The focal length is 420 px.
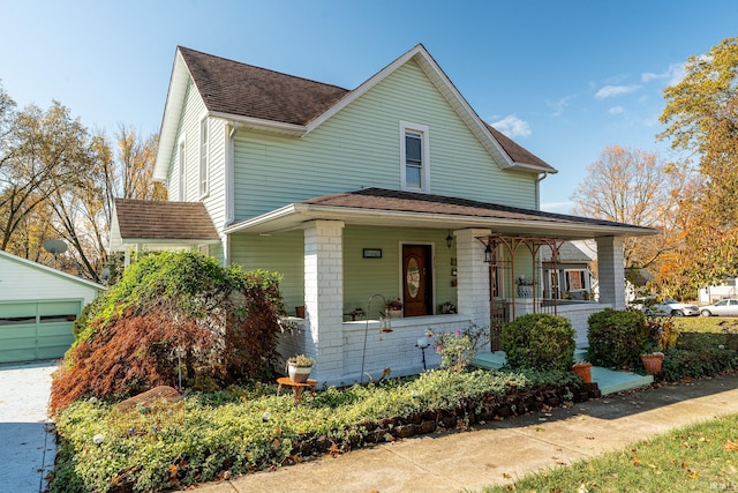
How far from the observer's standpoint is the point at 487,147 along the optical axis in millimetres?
13266

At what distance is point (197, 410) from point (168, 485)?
1.52m

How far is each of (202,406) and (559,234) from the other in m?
10.3

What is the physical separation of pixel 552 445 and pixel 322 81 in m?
12.6

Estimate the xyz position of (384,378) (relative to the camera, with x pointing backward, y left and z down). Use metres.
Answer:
(-7.43, -0.27, 2.31)

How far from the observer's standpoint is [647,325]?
30.3ft

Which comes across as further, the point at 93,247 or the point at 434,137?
the point at 93,247

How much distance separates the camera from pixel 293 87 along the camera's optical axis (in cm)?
1244

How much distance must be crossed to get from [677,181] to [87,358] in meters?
35.9

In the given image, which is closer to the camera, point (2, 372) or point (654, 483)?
point (654, 483)

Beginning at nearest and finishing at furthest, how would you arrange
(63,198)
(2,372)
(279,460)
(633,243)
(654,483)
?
(654,483)
(279,460)
(2,372)
(63,198)
(633,243)

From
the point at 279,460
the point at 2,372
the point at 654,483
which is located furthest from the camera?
the point at 2,372

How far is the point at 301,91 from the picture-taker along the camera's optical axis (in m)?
12.3

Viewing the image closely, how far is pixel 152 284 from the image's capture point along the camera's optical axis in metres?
7.02

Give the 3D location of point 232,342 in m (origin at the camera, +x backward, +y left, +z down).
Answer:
(-6.95, 2.24, 1.57)

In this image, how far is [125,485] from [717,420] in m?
7.35

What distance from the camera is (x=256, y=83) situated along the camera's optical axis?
11.6 metres

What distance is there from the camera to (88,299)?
12.2 meters

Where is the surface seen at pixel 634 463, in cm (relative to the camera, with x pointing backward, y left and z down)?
(-444, -279, 227)

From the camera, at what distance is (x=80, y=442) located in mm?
4840

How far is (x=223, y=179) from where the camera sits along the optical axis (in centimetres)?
957

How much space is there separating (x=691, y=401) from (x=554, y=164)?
940 cm

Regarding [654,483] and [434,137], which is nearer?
[654,483]
